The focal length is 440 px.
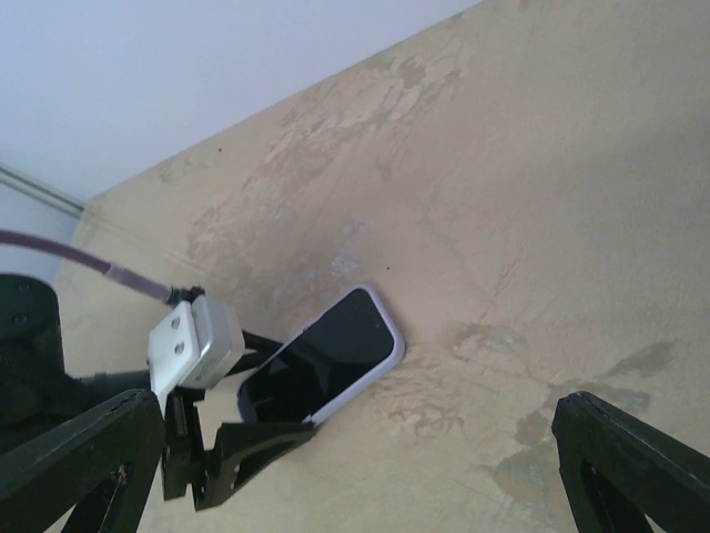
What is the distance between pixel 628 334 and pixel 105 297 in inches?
26.37

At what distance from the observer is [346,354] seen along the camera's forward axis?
32.6 centimetres

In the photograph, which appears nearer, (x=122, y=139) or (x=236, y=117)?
(x=236, y=117)

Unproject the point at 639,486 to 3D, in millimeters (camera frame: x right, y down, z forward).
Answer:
(45, 35, 67)

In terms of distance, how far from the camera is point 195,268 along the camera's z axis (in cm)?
52.8

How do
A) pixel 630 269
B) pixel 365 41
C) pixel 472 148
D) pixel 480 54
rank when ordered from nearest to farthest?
pixel 630 269 < pixel 472 148 < pixel 480 54 < pixel 365 41

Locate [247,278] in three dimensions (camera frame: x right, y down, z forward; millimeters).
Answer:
(-113, 15, 458)

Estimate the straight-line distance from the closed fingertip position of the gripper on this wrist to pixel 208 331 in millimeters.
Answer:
176

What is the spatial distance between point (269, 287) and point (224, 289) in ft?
0.233

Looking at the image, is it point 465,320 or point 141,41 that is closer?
point 465,320

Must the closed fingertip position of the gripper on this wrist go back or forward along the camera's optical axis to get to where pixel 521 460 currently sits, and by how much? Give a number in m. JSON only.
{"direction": "forward", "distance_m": 0.142}

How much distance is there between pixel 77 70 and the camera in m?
0.577

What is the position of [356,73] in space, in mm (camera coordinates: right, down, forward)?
(2, -218, 496)

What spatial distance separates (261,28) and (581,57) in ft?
1.102

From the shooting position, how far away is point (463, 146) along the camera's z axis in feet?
1.173

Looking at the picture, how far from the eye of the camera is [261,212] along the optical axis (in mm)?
495

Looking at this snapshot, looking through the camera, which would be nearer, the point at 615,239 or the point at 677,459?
the point at 677,459

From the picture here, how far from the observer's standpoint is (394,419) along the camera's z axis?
0.963ft

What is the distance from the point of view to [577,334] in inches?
9.75

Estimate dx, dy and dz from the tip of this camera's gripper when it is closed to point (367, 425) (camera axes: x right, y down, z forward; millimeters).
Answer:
(8, 80, 207)

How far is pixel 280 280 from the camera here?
1.394ft

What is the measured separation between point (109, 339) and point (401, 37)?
1.751ft

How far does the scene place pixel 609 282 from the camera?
249 millimetres

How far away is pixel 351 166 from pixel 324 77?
0.553ft

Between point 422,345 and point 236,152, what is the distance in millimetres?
410

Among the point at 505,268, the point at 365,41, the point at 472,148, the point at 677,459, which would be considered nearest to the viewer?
the point at 677,459

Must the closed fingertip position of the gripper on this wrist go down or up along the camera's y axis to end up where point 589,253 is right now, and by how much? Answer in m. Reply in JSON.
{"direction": "up", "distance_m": 0.040}
